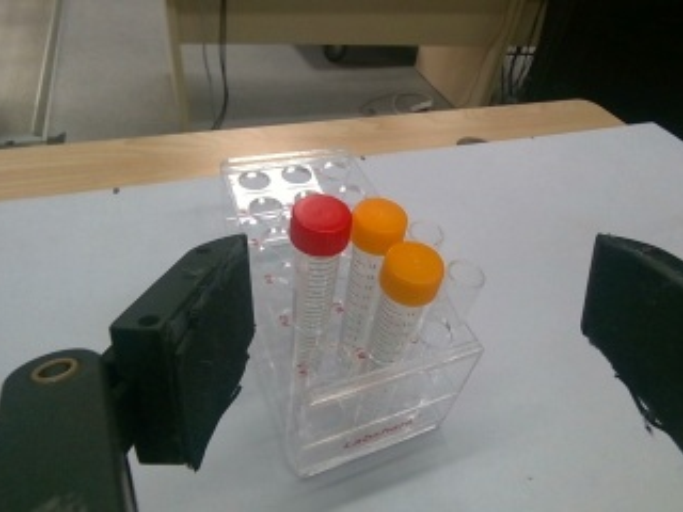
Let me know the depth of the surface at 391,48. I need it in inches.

Roughly 97.1 inches

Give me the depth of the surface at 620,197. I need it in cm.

Roughly 42.0 centimeters

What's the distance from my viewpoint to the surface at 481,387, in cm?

Roughly 26.1 centimeters

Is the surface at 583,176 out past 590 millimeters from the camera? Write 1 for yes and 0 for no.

0

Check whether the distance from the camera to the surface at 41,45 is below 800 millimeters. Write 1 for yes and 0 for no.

0

